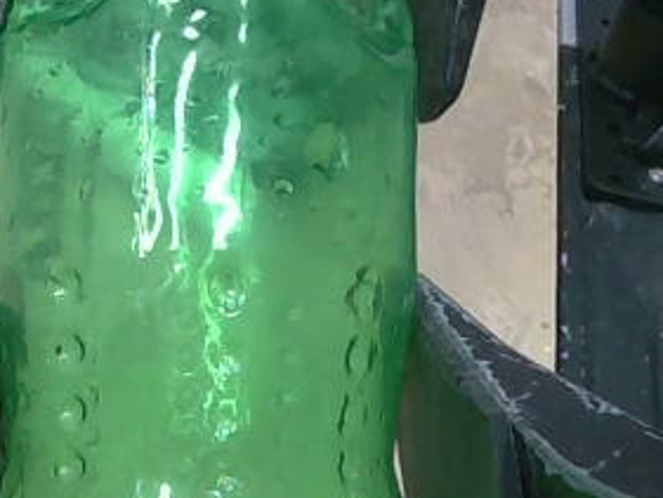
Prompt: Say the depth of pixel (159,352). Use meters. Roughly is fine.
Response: 0.10 m.

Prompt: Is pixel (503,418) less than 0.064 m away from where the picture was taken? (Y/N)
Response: N.

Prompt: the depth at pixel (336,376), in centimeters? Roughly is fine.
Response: 11 cm.

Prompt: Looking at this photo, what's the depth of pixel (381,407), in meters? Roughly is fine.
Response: 0.11 m.

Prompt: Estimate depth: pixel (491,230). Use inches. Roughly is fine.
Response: 19 in.

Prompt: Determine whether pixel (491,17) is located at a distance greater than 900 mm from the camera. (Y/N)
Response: N.

